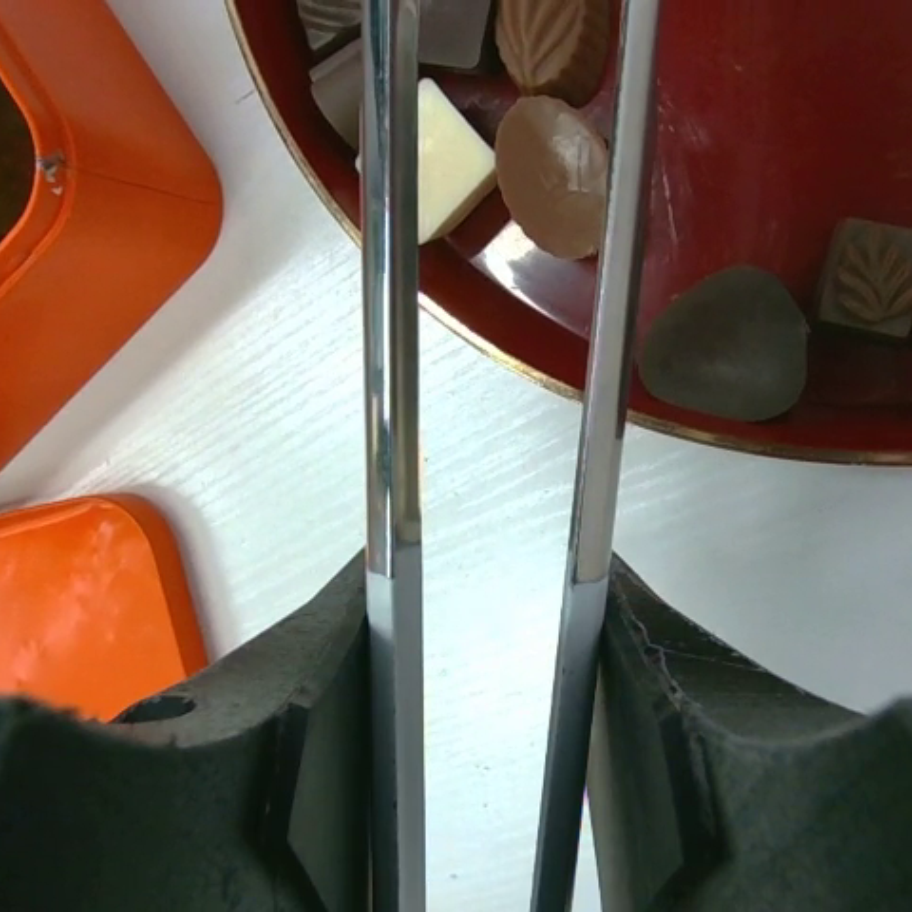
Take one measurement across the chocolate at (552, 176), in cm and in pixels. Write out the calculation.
Real size ≈ 3.3 cm
Edges: (552, 99), (552, 255)
Size in the image = 255 - 99 = 156 px
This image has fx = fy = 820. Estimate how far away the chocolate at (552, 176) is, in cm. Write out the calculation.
Depth = focal length × real size / size in the image = 820 × 3.3 / 156 = 17.3 cm
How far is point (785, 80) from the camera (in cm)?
17.6
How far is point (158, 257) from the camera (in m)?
0.221
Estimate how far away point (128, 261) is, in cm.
21.4
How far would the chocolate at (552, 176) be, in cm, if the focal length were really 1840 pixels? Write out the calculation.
Depth = focal length × real size / size in the image = 1840 × 3.3 / 156 = 38.9 cm
